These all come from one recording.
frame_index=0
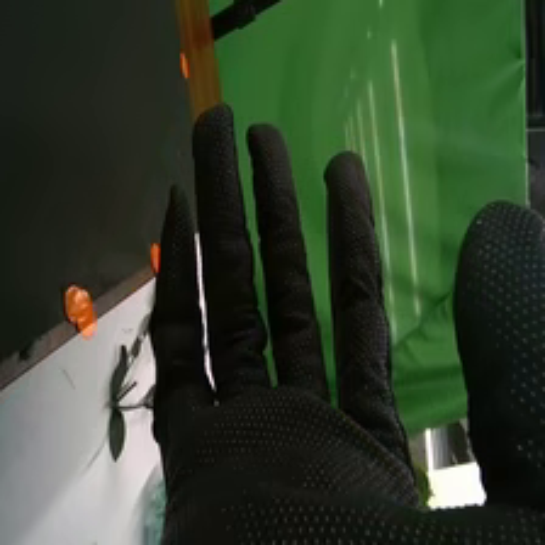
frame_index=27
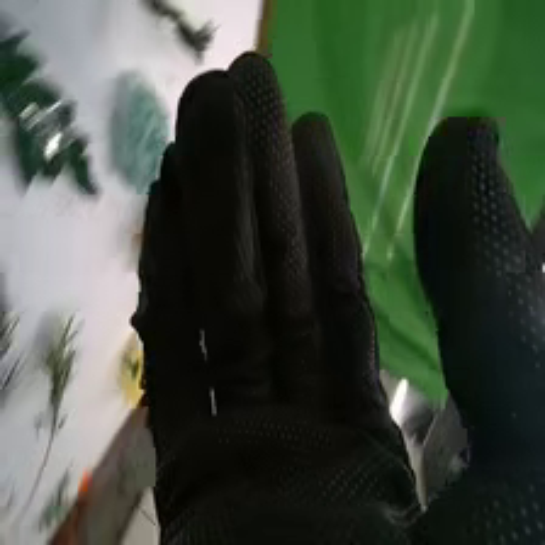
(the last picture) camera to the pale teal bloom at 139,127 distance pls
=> ~206 mm
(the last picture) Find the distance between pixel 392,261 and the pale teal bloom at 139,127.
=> ~1351 mm
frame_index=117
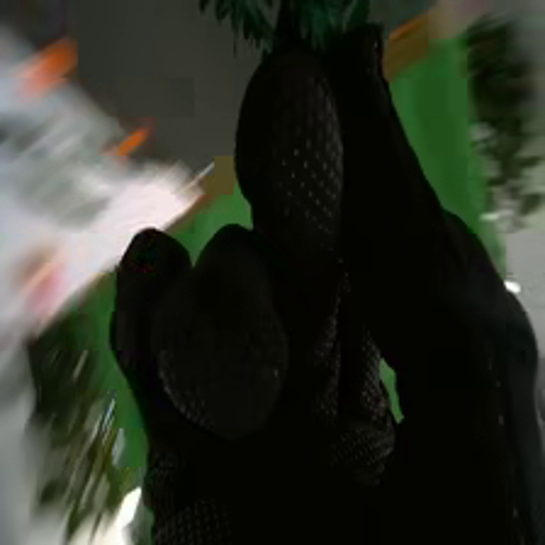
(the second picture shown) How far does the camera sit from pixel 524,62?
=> ~1083 mm
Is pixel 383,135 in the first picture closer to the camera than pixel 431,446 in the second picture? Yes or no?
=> yes
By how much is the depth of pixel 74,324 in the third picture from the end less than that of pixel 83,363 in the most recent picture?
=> 2306 mm
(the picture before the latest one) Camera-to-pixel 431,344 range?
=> ~1402 mm
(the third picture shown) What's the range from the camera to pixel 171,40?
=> ~180 mm
